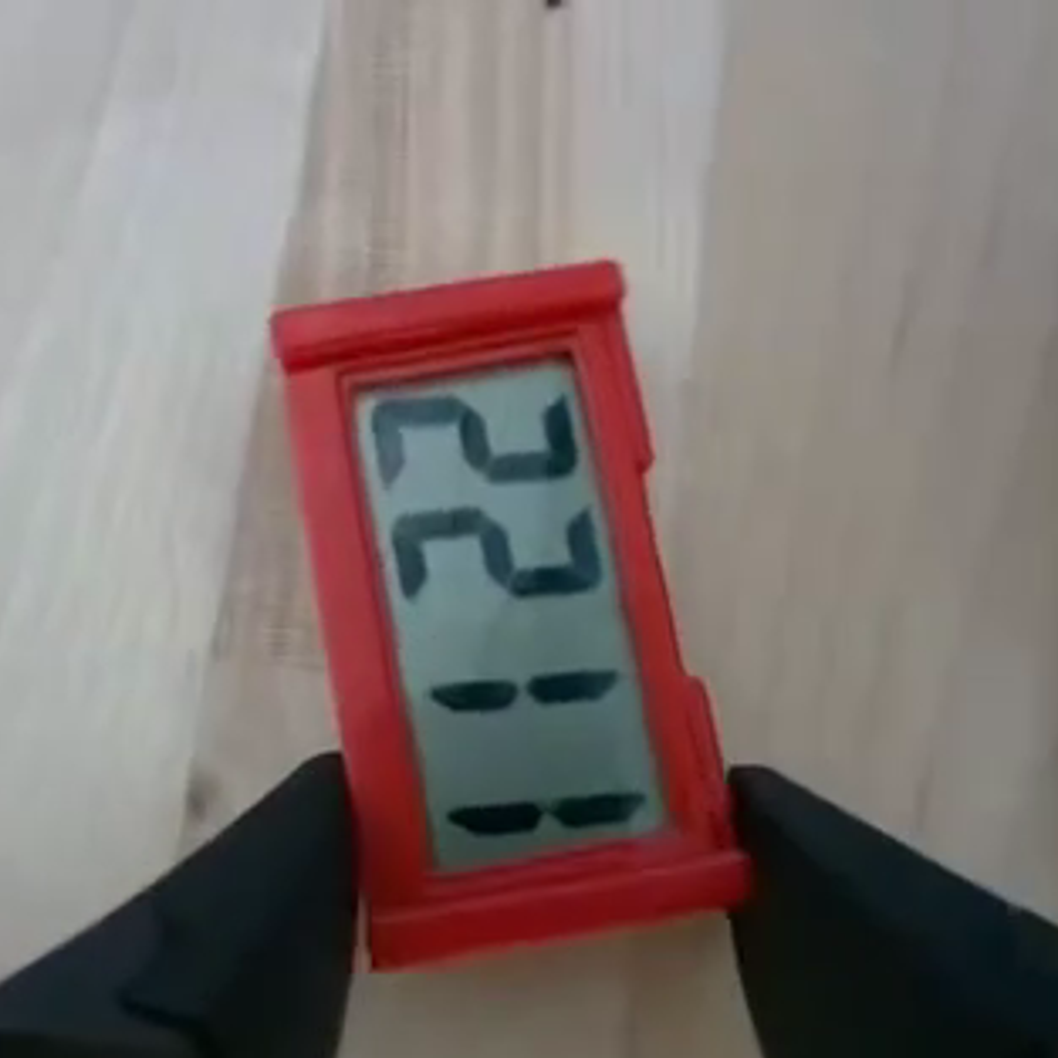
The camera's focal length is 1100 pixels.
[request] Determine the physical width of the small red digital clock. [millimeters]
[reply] 30
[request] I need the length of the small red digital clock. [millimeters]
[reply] 57
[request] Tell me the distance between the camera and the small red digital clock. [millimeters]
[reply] 95
